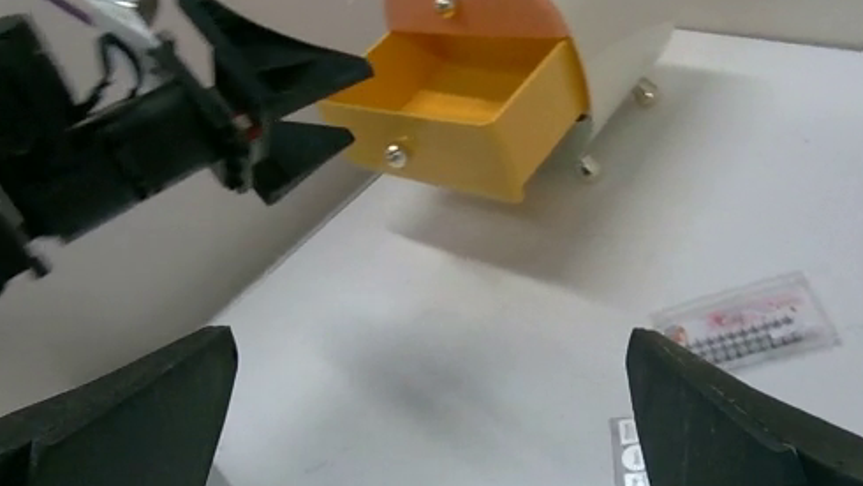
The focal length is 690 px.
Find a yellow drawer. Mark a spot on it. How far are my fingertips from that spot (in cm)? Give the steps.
Where the fingertips would meet: at (426, 346), depth ~ 14.9 cm
Yellow drawer: at (522, 104), depth ~ 53.5 cm
Forward = object depth - fingertip depth = 53.5 - 14.9 = 38.6 cm
Right of the fingertips ~ 5.8 cm
Down from the fingertips ~ -13.7 cm
Straight-line distance = sqrt(forward**2 + right**2 + down**2) = sqrt(38.6**2 + 5.8**2 + (-13.7)**2) = 41.4 cm
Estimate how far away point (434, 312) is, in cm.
64.9
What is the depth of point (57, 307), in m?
0.711
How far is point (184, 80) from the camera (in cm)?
41.3
